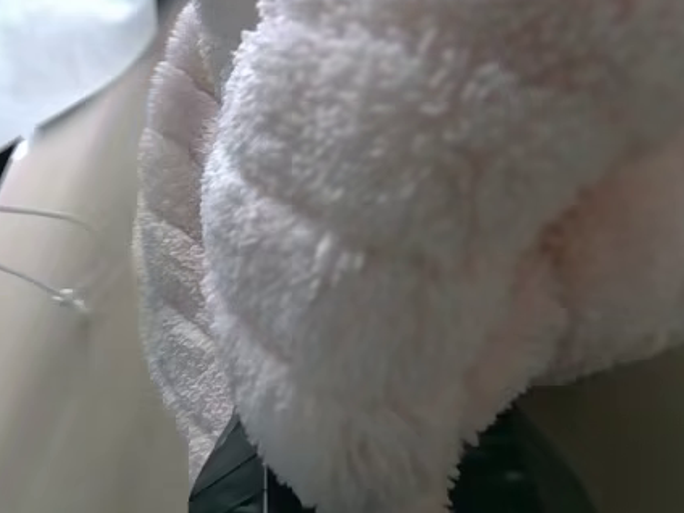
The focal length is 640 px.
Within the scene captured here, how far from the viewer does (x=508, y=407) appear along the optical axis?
6.5 cm

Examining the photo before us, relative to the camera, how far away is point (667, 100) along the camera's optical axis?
6.5 cm

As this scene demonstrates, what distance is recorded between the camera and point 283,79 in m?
0.06

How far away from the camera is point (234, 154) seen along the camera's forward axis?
0.06m

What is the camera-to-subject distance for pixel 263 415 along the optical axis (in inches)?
2.34

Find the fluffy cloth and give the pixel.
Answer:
(454, 186)

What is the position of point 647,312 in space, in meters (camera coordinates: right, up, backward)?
(0.030, -0.006, -0.066)

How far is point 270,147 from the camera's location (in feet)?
0.19

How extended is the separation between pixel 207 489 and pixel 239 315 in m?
0.02

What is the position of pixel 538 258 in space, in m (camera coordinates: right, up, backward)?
(0.018, 0.000, -0.063)

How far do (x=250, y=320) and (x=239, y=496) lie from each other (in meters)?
0.02

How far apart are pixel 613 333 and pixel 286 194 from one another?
3.6 centimetres

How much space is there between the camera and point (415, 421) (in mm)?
57

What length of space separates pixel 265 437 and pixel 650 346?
0.04 metres

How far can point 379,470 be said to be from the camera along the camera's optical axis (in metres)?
0.06
